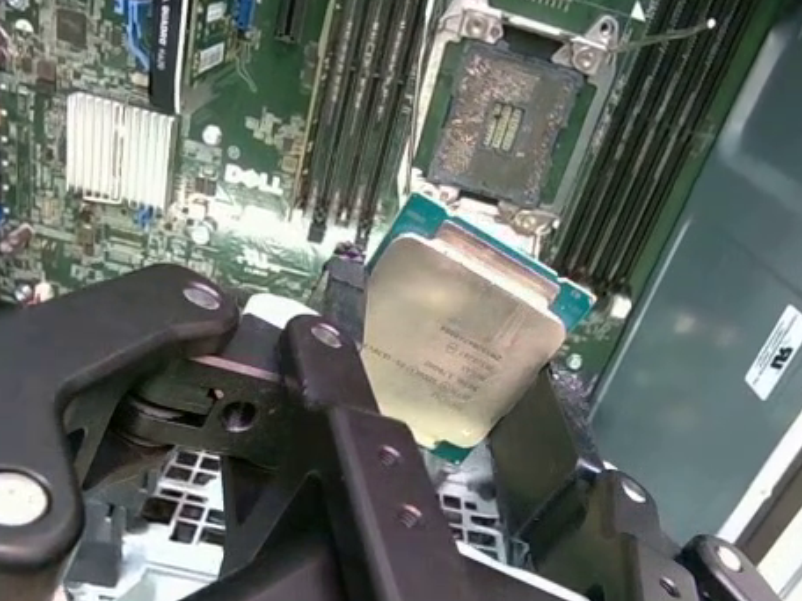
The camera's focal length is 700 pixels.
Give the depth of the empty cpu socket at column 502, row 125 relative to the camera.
29.7 centimeters

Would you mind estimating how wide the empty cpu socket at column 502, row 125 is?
4.8 centimeters

